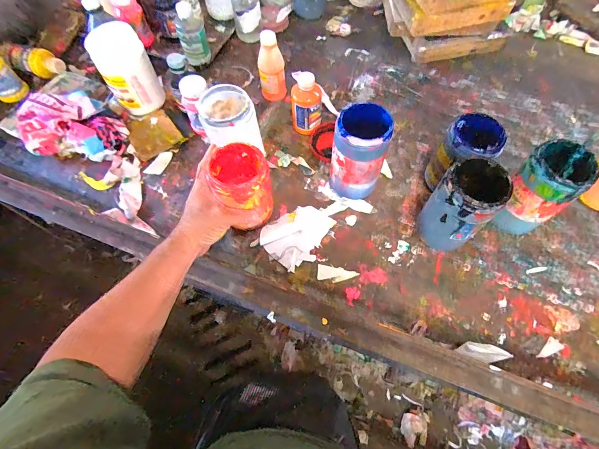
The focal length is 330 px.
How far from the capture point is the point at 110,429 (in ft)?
0.94

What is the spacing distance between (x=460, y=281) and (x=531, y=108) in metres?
0.52

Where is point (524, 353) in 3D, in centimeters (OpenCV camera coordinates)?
(36.4, 20.8, 50.9)

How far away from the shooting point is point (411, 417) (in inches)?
50.51

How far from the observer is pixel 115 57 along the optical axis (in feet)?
2.11

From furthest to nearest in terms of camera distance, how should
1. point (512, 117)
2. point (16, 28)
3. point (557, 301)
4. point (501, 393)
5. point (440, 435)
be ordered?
point (440, 435), point (16, 28), point (512, 117), point (557, 301), point (501, 393)

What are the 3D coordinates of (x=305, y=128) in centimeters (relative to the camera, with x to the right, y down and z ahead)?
(1.5, -20.6, 69.0)

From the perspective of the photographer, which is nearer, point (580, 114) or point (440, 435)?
point (580, 114)

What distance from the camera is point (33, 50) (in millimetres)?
796

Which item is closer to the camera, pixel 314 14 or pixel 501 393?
pixel 501 393

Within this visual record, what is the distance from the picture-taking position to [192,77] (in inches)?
25.05

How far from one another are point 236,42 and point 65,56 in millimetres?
413

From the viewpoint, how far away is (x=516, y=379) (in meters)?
0.48

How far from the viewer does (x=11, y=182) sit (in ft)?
2.17

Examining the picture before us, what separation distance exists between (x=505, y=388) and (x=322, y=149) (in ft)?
1.75

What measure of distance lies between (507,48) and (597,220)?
0.53 metres

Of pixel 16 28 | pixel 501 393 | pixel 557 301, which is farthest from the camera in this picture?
pixel 16 28

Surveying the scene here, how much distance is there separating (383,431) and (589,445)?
2.662ft

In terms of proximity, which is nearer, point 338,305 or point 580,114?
point 338,305

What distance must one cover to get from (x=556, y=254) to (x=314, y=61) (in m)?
0.69

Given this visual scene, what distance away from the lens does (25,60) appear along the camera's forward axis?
31.06 inches

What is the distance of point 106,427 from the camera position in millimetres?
285

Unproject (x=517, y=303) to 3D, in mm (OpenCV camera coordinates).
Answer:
(376, 136, 542)
